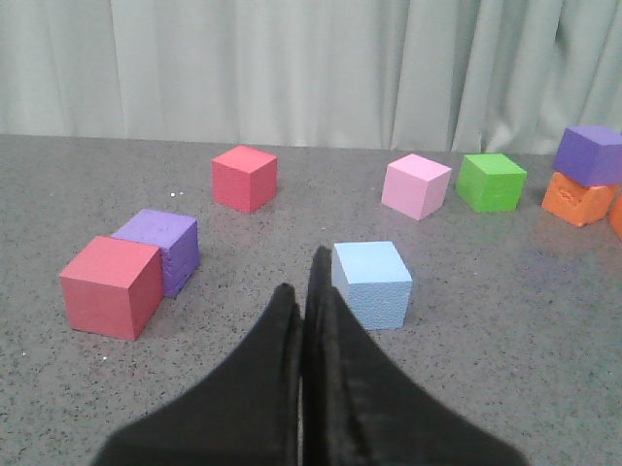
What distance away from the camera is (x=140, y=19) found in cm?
69.2

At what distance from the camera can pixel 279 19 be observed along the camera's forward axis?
2.335 ft

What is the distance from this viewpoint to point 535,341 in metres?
0.451

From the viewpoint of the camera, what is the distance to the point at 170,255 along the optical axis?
441 millimetres

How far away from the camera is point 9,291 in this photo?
0.457 meters

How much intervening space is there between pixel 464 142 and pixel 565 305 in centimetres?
39.2

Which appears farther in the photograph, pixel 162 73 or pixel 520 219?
pixel 162 73

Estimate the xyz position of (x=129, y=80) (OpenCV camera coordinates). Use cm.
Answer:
(-27.8, -20.1, 73.3)

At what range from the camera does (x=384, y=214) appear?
24.96 inches

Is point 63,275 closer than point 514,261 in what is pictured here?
Yes

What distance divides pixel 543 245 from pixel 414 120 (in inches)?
11.88

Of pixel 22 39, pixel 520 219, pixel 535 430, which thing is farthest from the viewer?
pixel 22 39

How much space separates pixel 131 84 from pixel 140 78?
1.8 centimetres

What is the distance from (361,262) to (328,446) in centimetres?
37.6

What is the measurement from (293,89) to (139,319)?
0.470 meters

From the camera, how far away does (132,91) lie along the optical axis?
2.435ft

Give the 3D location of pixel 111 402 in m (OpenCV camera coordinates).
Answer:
(-0.152, 0.145, 0.364)

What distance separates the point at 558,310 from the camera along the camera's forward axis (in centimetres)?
49.2

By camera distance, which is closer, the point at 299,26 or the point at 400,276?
the point at 400,276

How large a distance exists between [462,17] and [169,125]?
0.487 meters

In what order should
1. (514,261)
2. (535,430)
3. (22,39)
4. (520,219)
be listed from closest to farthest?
(535,430)
(514,261)
(520,219)
(22,39)

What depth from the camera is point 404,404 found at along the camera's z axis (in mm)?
66

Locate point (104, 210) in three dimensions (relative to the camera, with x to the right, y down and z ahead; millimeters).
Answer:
(-256, -2, 593)
